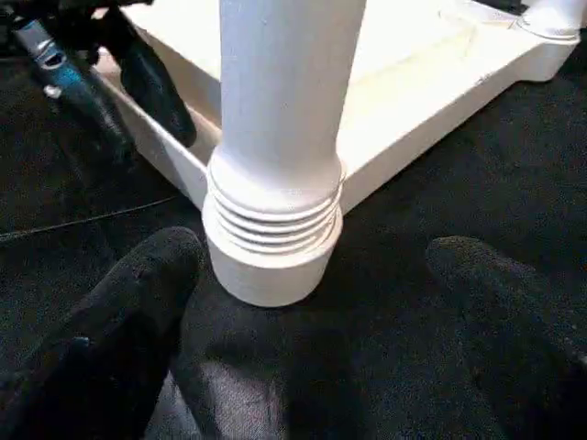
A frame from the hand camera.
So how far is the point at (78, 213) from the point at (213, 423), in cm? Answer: around 13.8 centimetres
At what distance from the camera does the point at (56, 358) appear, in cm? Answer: around 6.1 centimetres
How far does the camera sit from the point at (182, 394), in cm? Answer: around 15.0 centimetres
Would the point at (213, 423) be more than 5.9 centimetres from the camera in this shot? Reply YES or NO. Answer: YES
